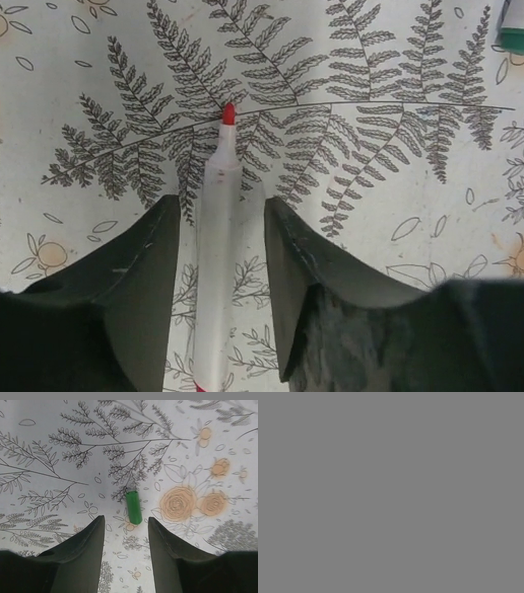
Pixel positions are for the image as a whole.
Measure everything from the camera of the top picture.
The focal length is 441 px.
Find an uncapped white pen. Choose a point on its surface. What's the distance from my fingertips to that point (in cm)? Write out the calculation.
Where the fingertips would meet: pixel (222, 208), depth ≈ 14.9 cm
Uncapped white pen: pixel (217, 209), depth ≈ 15.2 cm
Forward = object depth − fingertip depth = 15.2 − 14.9 = 0.3 cm
Right of the fingertips ≈ -0.2 cm
Down from the fingertips ≈ 0.1 cm
Distance = √(forward² + right² + down²) = √(0.3² + (-0.2)² + 0.1²) = 0.4 cm
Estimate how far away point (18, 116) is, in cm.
14.3
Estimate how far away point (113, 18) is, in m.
0.14
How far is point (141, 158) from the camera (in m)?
0.15
